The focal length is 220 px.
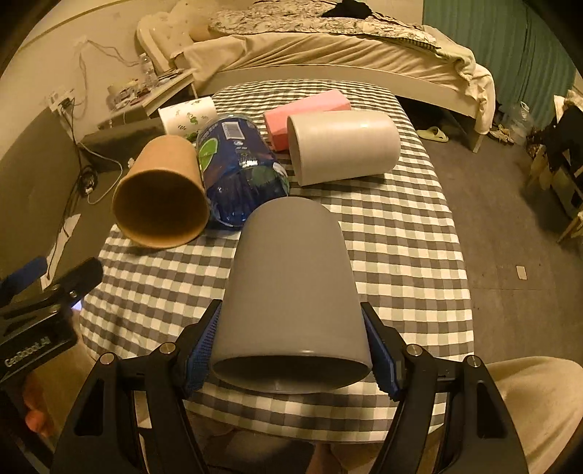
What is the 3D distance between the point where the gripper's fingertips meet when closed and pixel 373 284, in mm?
71

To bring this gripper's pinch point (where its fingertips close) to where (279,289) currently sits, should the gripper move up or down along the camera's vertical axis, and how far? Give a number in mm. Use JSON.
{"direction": "up", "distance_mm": 20}

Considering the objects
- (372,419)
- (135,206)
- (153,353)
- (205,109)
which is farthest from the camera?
(205,109)

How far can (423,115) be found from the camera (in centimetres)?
121.2

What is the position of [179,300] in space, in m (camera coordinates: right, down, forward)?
(-0.093, 0.047, 0.167)

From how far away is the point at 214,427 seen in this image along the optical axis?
113mm

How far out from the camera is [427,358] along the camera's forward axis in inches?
2.57

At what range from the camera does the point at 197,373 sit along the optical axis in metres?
0.071

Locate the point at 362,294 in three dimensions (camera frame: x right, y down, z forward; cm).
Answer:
(5.4, 3.7, 16.1)

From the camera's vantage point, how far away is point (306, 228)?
0.372 feet

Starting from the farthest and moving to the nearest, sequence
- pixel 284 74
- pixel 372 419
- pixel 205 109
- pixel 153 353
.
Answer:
pixel 284 74
pixel 205 109
pixel 372 419
pixel 153 353

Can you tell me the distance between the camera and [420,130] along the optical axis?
1.111 metres

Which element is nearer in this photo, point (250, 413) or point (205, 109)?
point (250, 413)

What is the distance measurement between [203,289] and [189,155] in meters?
0.119

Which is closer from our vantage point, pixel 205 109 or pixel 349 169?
pixel 349 169

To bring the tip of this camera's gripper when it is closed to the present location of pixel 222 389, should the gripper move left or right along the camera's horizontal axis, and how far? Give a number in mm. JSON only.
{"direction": "left", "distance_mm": 50}

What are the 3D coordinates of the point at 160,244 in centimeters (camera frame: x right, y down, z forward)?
(-12.6, 0.0, 19.0)

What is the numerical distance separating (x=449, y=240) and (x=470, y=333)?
0.089m

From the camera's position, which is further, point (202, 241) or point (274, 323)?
point (202, 241)

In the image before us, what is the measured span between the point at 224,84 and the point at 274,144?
3.901 ft

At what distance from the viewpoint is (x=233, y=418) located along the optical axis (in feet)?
0.386

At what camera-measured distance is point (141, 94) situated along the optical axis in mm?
701

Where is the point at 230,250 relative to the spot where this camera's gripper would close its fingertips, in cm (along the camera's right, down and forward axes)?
(-5.4, -3.2, 6.0)

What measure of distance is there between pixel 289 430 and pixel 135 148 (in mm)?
859

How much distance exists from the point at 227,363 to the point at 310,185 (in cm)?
18.2

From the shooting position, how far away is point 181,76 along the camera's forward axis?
80.5cm

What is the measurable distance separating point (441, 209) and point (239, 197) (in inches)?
7.83
